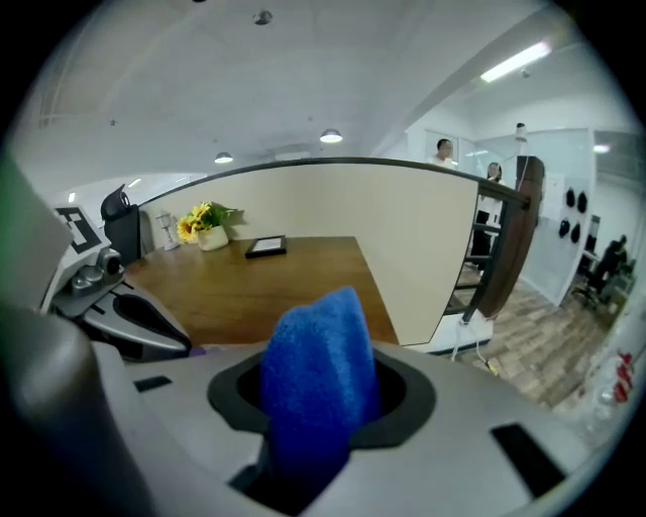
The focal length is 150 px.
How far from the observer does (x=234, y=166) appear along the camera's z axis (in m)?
4.93

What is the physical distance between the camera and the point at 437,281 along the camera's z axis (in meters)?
0.59

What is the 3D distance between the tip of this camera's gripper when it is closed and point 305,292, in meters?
0.15

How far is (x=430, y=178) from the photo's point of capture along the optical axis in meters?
0.44

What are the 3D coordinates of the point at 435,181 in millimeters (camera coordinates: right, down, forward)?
(402, -292, 444)

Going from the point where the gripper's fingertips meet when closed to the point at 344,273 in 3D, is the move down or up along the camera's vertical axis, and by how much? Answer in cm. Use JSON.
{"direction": "up", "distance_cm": 2.9}

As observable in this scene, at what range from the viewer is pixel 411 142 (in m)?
2.22

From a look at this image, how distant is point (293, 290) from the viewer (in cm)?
25.9

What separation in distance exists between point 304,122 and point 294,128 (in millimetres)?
406

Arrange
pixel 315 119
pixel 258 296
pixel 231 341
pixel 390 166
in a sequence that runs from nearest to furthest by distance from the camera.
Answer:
pixel 231 341 < pixel 258 296 < pixel 390 166 < pixel 315 119

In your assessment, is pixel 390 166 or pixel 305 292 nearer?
pixel 305 292

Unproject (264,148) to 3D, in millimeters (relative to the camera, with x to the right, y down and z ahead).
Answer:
(-2143, -4047, 4547)

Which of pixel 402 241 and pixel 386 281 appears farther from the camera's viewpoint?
pixel 386 281

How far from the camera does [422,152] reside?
2254 mm

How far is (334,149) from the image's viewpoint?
5.02 metres

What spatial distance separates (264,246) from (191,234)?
0.28m

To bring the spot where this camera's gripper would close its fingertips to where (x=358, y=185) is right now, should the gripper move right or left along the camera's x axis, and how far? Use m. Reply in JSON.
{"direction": "right", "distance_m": 0.123}

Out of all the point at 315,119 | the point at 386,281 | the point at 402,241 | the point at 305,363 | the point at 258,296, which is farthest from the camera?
the point at 315,119

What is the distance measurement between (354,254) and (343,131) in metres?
5.47

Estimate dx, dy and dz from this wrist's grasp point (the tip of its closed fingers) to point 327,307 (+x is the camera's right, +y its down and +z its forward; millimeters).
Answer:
(9, -24, -13)

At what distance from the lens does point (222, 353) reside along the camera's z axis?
64 mm

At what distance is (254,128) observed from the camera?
3.38 meters

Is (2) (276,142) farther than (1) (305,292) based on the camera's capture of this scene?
Yes

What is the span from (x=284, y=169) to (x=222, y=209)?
27.4cm

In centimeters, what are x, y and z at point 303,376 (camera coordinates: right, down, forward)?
(-1.0, 5.6, 6.4)

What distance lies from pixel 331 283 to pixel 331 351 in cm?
20.8

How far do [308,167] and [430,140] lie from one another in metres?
3.61
